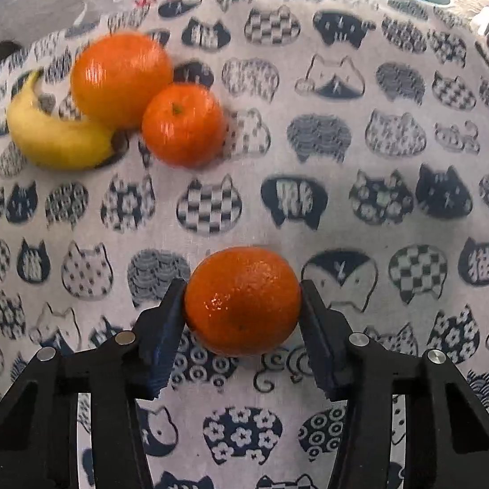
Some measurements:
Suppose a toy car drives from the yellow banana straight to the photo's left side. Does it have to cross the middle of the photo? no
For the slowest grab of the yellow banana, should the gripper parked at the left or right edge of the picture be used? right
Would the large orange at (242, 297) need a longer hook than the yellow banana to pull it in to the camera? no
